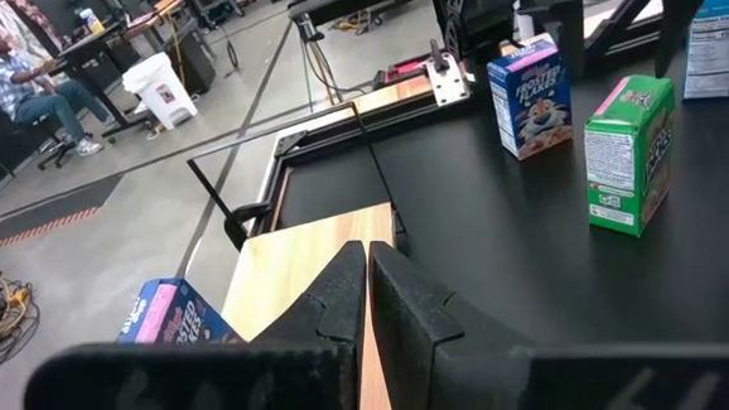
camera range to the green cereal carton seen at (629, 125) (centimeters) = 30.8
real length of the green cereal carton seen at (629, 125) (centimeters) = 13.7
